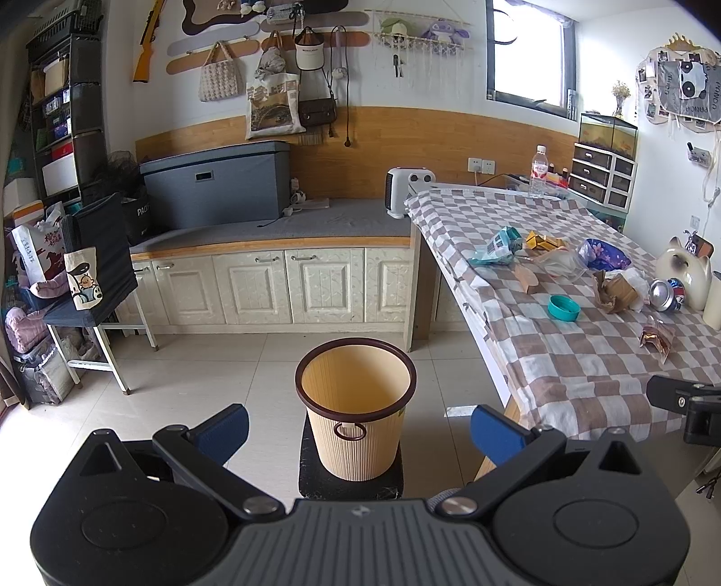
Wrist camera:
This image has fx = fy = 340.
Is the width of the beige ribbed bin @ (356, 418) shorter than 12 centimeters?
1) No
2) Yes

1

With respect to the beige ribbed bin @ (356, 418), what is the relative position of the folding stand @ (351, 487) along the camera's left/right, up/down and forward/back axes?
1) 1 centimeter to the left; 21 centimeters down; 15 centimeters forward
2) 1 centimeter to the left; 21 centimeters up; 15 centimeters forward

1

